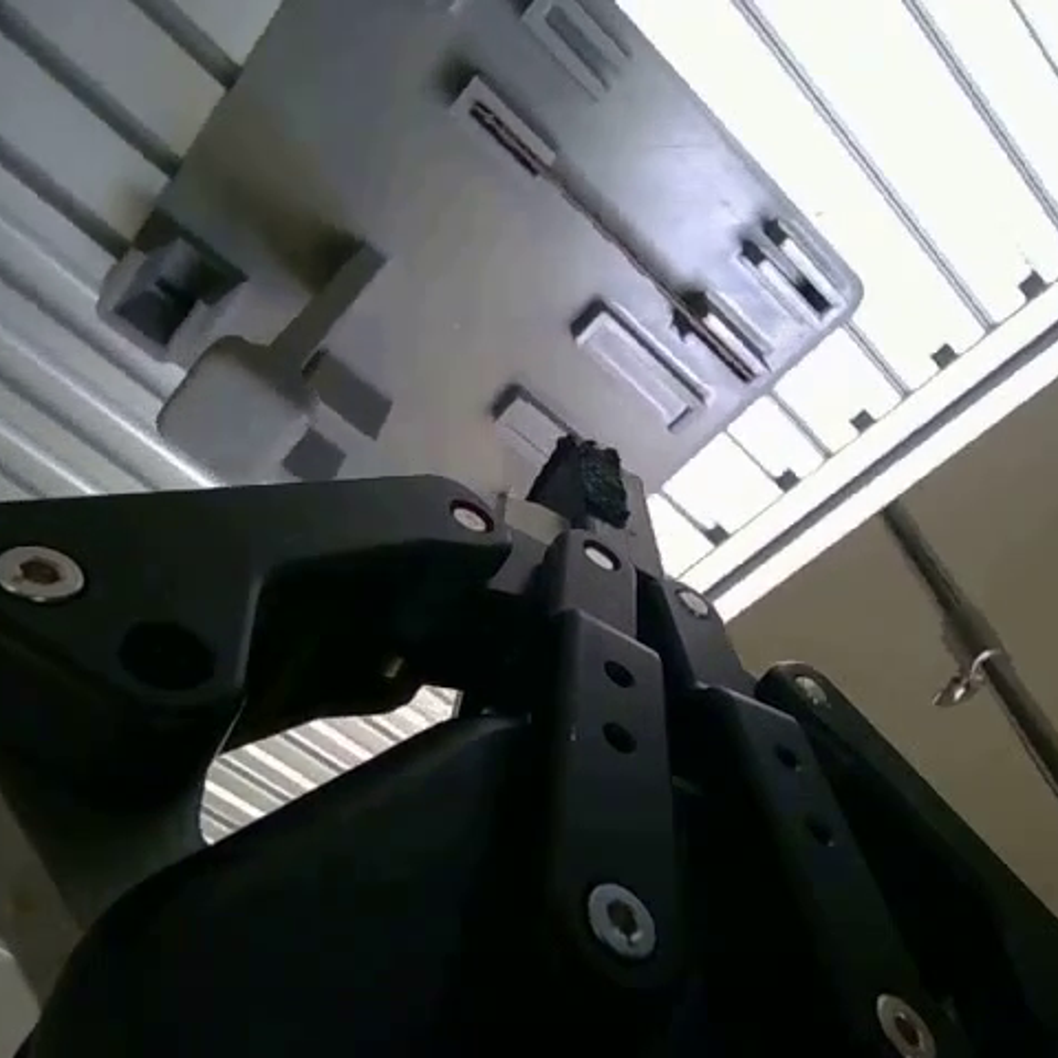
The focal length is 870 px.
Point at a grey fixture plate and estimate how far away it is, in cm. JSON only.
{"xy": [342, 144], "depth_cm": 30.3}
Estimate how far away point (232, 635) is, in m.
0.07
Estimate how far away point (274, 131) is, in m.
0.30
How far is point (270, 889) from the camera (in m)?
0.06
